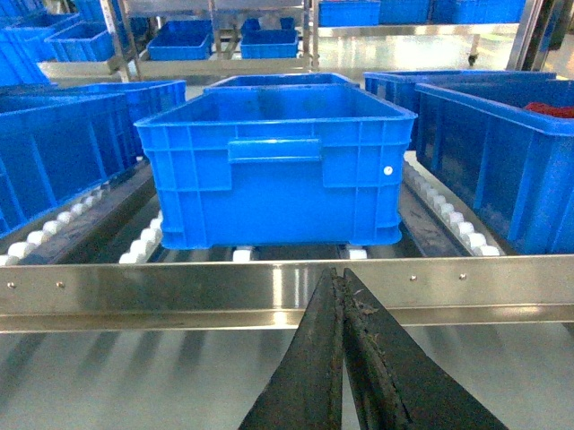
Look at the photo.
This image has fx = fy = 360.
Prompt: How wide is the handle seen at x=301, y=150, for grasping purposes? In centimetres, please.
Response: Just about 2.3 cm.

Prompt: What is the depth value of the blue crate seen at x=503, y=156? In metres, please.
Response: Approximately 0.458 m.

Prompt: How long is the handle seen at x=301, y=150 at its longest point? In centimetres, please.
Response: I'd guess 9.8 cm.

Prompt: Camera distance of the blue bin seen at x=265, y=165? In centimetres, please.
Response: That's 39.8 cm.

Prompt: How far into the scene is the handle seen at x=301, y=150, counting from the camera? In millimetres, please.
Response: Close to 381 mm.

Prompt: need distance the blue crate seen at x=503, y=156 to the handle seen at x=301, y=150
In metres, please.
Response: Looks like 0.272 m.

